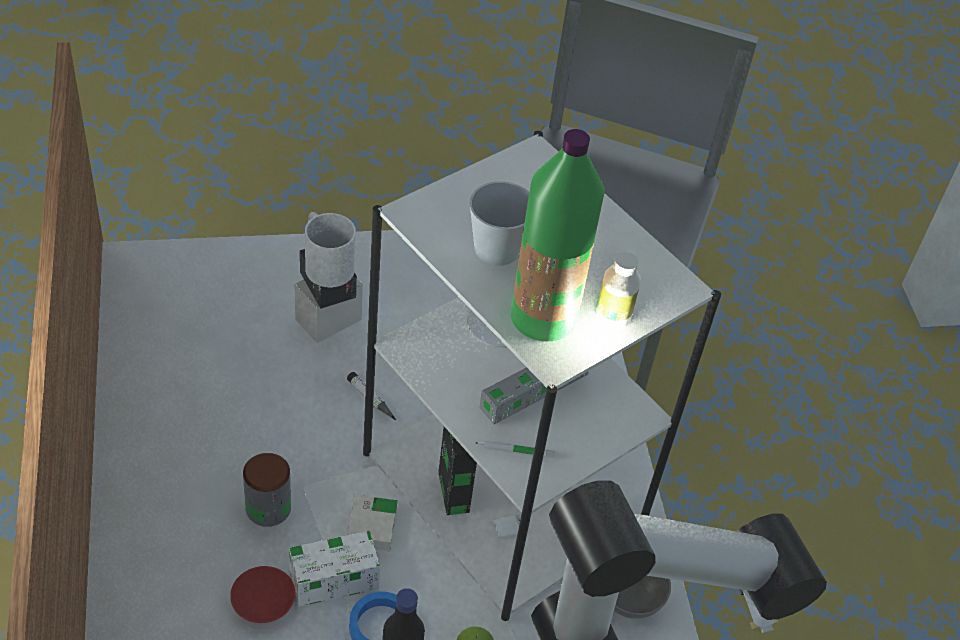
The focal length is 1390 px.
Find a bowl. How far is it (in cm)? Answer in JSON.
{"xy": [262, 594], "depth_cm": 216.6}
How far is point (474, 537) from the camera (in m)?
2.262
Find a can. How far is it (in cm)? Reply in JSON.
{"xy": [267, 489], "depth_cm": 217.0}
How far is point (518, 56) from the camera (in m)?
4.187
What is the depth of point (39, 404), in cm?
180.7
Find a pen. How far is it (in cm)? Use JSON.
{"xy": [513, 448], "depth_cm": 201.8}
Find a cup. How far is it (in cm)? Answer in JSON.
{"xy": [499, 212], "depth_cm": 188.4}
